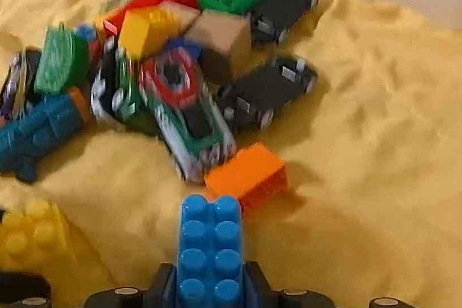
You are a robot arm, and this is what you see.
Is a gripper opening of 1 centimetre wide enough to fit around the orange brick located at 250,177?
No
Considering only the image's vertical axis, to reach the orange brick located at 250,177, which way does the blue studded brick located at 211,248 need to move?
Up
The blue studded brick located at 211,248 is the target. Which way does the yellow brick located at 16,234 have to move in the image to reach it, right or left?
Right
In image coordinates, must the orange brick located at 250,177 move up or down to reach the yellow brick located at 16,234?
Down
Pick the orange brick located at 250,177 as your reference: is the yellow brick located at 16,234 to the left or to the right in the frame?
Left
